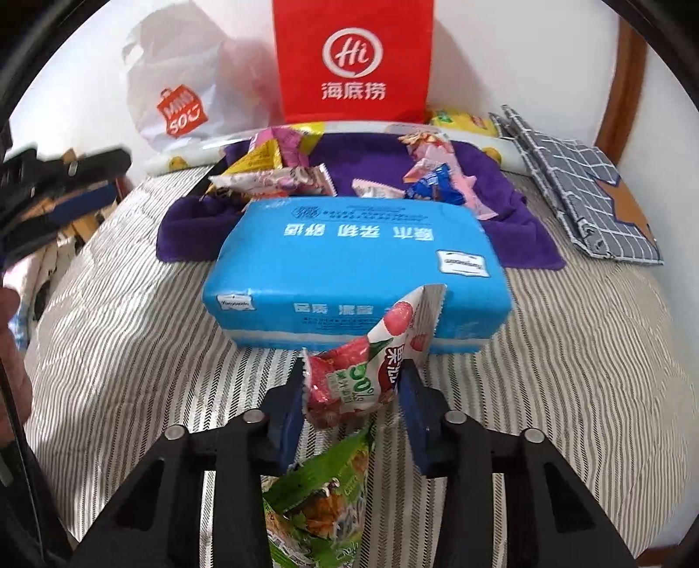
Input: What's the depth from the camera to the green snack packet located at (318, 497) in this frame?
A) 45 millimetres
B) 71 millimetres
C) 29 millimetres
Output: B
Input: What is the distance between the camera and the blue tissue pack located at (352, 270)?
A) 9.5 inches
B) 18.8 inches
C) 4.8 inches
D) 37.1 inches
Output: C
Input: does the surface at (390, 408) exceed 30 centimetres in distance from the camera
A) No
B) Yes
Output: A
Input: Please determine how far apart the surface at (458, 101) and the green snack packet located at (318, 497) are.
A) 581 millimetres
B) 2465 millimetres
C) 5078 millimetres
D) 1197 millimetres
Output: A
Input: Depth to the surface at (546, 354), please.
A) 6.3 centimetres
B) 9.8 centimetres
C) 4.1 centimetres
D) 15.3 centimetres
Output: D
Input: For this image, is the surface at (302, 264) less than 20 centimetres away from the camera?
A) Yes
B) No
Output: A
